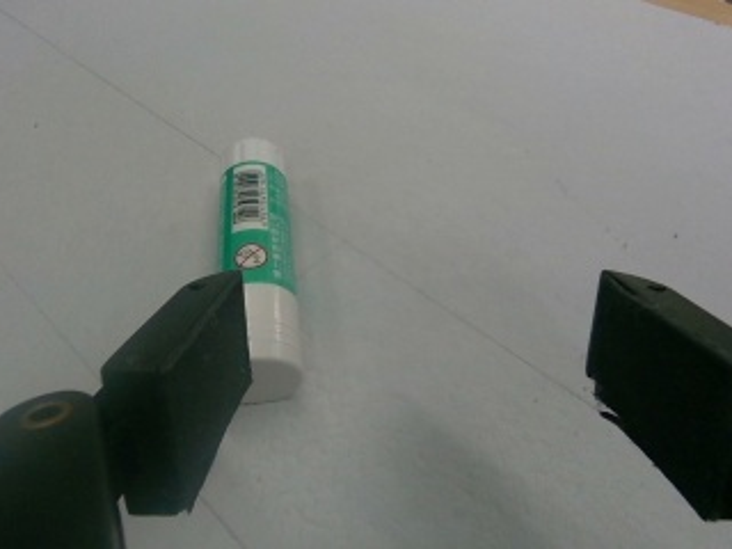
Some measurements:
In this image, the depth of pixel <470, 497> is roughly 0.13 meters.
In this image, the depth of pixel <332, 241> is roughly 0.19 meters.
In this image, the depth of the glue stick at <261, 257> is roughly 0.15 meters.
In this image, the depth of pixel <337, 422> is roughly 0.14 meters.
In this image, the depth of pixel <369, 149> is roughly 0.22 meters.
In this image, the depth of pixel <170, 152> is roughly 0.22 meters.
